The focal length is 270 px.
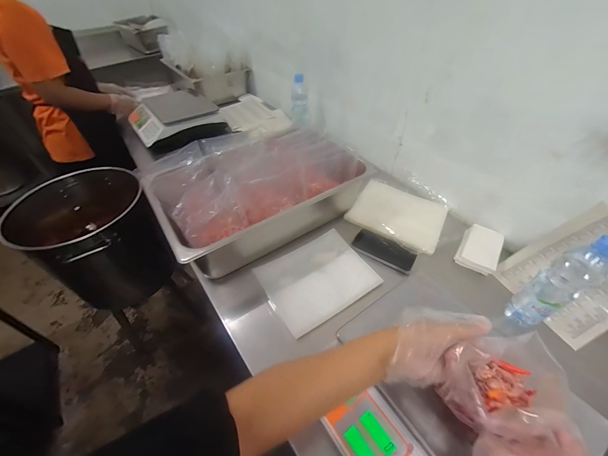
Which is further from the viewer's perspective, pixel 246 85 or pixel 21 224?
pixel 246 85

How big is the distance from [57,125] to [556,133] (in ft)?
4.048

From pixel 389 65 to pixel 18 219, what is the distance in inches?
41.56

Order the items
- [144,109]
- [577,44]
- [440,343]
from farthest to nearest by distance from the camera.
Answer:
1. [144,109]
2. [577,44]
3. [440,343]

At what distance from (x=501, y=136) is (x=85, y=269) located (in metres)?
1.124

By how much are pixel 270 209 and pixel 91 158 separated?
77.8 cm

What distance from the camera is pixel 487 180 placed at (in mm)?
710

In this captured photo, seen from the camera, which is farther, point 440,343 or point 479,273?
point 479,273

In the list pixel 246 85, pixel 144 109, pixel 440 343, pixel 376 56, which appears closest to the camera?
pixel 440 343

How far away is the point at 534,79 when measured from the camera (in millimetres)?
589

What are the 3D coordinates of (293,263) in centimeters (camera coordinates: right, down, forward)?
(-2.5, 8.9, 67.6)

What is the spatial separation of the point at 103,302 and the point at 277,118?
0.958 metres

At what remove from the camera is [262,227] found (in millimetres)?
589

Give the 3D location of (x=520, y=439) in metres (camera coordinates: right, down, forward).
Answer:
(0.234, 0.227, 0.289)

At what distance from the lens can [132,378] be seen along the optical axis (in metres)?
1.125

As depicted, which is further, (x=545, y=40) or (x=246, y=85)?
(x=246, y=85)

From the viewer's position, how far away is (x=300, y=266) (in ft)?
2.211

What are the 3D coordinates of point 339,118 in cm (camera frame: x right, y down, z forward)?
(12.4, -38.0, 92.8)

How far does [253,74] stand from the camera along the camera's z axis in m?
1.189

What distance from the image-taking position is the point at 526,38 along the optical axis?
562mm

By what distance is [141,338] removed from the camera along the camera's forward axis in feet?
4.040

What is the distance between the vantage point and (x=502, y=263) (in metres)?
0.686

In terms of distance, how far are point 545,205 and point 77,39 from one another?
1261 millimetres
